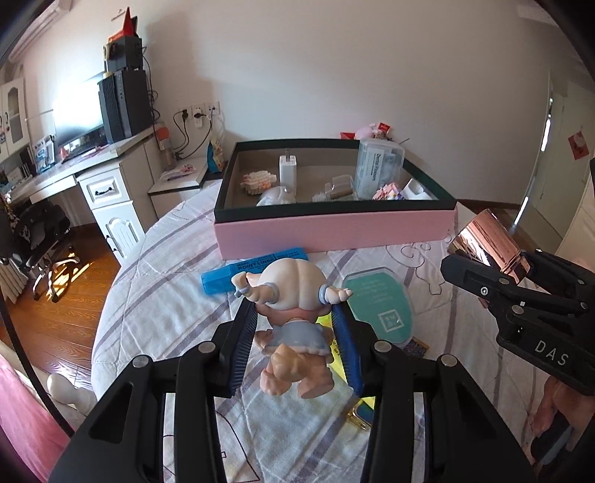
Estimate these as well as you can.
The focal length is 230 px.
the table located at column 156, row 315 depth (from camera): 172 mm
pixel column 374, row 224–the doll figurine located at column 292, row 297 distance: 154 mm
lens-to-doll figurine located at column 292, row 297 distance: 109 mm
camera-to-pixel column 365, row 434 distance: 104 mm
